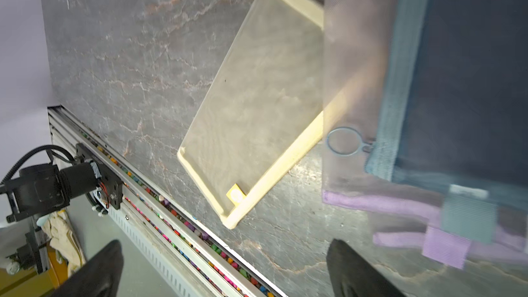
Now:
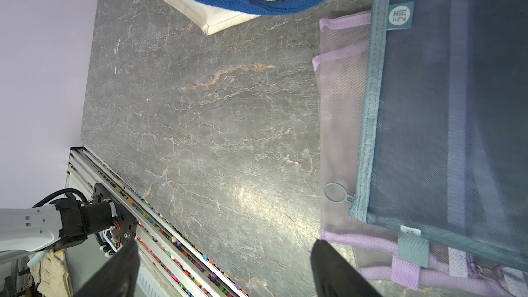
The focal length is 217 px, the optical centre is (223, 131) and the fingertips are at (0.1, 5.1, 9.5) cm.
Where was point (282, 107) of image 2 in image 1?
[275, 17]
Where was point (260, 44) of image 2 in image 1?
out of view
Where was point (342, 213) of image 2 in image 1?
[354, 168]
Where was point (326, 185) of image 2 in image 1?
[331, 132]
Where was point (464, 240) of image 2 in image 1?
out of view
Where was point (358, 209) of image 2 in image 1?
[379, 163]
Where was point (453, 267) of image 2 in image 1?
out of view
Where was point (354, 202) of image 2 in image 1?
[373, 153]
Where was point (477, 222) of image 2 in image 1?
out of view
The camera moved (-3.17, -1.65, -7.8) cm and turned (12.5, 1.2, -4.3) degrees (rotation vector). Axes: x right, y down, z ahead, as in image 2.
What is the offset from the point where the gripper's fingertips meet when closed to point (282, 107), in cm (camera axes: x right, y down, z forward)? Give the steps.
Match in image 1: (275, 17)
Lens distortion: small, but non-square pixels can throw off triangulation
Depth by eye ≈ 27.9 cm
Right of the camera ≈ 7.6 cm
Down from the camera ≈ -2.9 cm
Offset = (right, down, depth) - fingertips = (7.6, -2.9, 27.9) - (0.1, 5.1, 9.5) = (7.5, -8.0, 18.4) cm
Between the fingers? no
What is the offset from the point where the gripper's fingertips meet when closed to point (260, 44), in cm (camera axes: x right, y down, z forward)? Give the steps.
Match in image 1: out of view, so can't triangulate
Depth by eye ≈ 29.9 cm
Right of the camera ≈ 5.2 cm
Down from the camera ≈ -11.2 cm
Offset = (right, down, depth) - fingertips = (5.2, -11.2, 29.9) - (0.1, 5.1, 9.5) = (5.1, -16.3, 20.4) cm
Between the fingers? no
